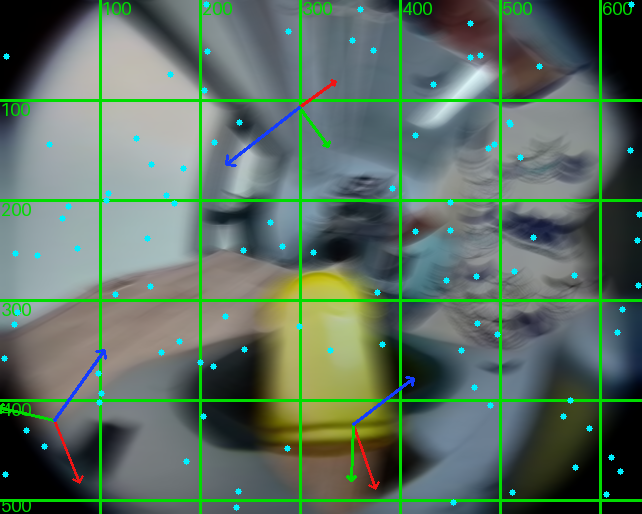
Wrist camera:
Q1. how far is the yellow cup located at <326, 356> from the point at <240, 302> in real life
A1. 44.6 centimetres.

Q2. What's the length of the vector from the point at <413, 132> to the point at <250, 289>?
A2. 365.0 centimetres.

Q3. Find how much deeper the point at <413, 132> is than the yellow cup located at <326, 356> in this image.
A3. 212.0 centimetres.

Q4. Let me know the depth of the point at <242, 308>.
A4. 40.1 centimetres.

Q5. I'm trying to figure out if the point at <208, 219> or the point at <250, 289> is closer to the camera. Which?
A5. The point at <250, 289>.

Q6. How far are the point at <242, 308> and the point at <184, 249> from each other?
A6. 87.3 centimetres.

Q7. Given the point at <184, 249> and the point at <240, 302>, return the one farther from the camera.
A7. The point at <184, 249>.

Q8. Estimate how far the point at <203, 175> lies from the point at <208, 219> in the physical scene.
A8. 31.3 centimetres.

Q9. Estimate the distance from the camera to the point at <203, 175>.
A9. 82.3 centimetres.

